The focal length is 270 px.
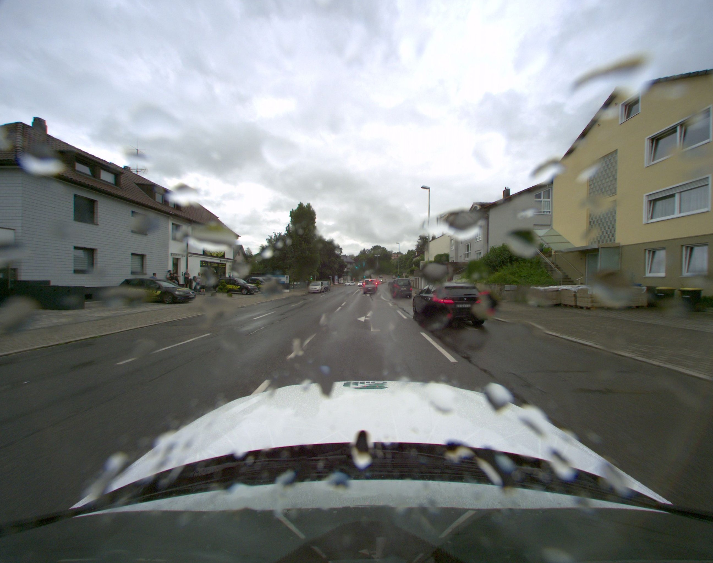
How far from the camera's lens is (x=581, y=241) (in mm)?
17116

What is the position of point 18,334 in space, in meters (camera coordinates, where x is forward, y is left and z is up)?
(7.49, 9.62, -1.50)

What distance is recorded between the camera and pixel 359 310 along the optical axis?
13903mm

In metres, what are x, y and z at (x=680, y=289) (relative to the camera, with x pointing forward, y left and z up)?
(10.85, -12.96, -0.36)

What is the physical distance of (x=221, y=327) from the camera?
910cm

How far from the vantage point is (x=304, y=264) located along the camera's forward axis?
46991 mm

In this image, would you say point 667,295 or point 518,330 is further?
point 667,295

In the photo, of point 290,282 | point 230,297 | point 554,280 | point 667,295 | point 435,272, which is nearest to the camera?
point 667,295

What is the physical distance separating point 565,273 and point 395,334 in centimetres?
1708

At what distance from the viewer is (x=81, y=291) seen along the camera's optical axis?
12467 millimetres

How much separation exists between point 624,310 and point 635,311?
516mm

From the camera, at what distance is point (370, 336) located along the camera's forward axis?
7.46m

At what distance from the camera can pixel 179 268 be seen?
75.2ft

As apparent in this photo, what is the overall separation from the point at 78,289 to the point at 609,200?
27.8 metres

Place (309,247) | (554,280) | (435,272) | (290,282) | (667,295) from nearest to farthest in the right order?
(667,295)
(554,280)
(290,282)
(435,272)
(309,247)

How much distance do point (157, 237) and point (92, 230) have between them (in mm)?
4807

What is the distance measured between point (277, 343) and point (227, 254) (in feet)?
90.9

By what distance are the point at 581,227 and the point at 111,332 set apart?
24.2 m

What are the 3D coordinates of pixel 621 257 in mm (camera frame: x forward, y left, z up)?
(14410, -14055, 1216)

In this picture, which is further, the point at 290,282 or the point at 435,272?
the point at 435,272

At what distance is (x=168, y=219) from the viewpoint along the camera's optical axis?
2143 cm

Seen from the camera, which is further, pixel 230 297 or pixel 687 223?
pixel 230 297

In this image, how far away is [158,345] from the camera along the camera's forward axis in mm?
6637
